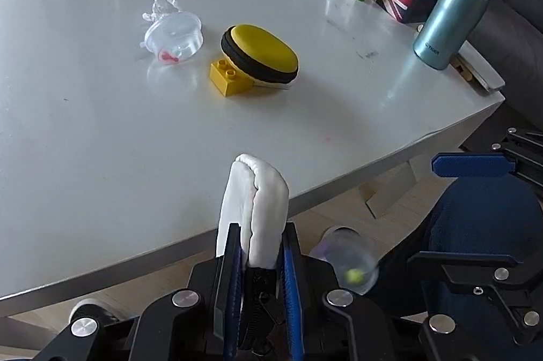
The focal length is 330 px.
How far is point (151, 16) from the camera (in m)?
0.360
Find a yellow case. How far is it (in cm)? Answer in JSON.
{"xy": [260, 54], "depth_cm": 27.6}
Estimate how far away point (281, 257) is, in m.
0.105
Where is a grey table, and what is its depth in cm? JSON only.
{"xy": [42, 91], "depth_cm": 27.4}
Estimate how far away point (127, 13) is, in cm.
36.4
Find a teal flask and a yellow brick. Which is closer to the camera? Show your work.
Teal flask: pixel (453, 17), depth ≈ 36.5 cm
Yellow brick: pixel (228, 75), depth ≈ 29.9 cm
Comparison: 29.9 < 36.5
Closer: yellow brick
